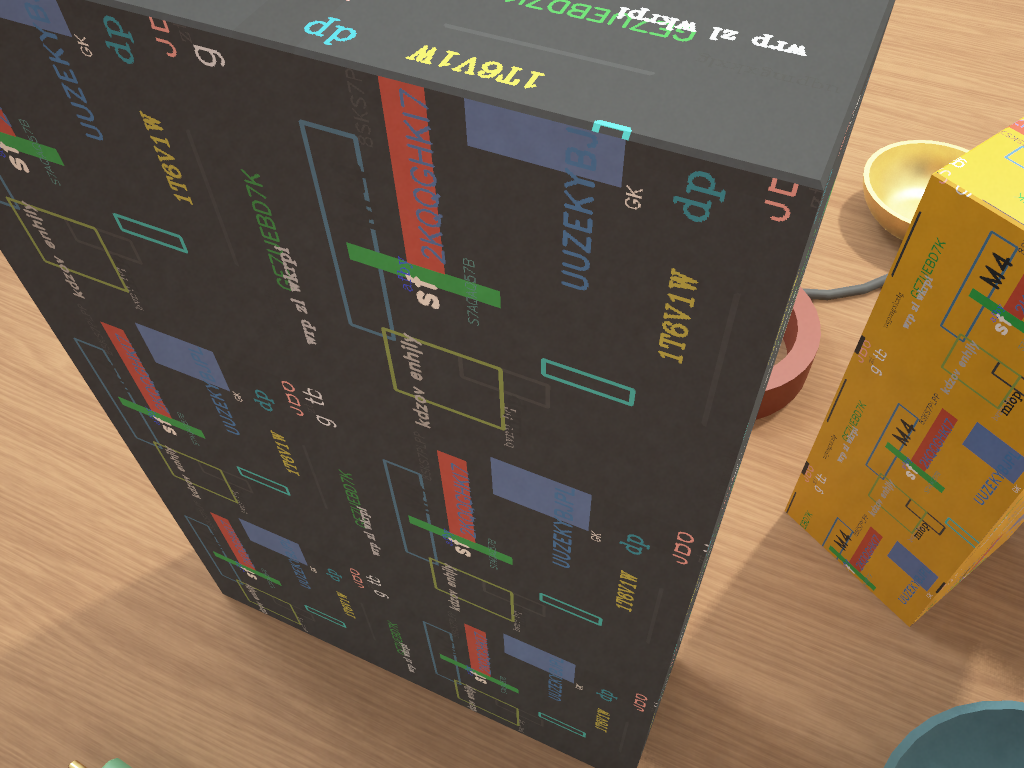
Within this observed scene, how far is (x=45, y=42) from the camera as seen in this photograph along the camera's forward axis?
159 mm

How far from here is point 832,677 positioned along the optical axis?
0.37m

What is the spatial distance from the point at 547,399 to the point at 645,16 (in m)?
0.07

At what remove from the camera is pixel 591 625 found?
247mm

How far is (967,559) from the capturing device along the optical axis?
1.100 feet

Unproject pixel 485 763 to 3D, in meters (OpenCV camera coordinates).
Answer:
(-0.010, 0.149, 0.350)

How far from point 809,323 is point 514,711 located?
0.808ft

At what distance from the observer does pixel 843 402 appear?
343 mm

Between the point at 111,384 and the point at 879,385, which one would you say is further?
the point at 879,385

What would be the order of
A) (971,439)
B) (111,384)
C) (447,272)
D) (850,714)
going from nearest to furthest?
1. (447,272)
2. (111,384)
3. (971,439)
4. (850,714)

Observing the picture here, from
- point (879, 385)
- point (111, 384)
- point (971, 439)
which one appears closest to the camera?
point (111, 384)

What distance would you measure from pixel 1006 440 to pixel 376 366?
0.21 m

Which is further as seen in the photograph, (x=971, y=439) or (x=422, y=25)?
(x=971, y=439)

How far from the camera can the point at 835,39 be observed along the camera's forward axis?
13.3 cm

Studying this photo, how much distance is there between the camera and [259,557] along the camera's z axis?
332mm

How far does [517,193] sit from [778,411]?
0.34 meters

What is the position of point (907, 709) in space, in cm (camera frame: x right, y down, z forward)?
(15.9, 13.1, 35.9)

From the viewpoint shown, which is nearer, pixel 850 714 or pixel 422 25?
pixel 422 25

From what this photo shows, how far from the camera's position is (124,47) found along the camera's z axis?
0.15 m

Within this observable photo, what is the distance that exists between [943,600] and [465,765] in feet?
0.71

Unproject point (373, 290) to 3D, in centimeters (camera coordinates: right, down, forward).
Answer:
(-2.7, -1.8, 17.2)

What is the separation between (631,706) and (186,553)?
0.23 m

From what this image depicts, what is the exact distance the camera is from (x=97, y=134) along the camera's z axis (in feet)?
0.57
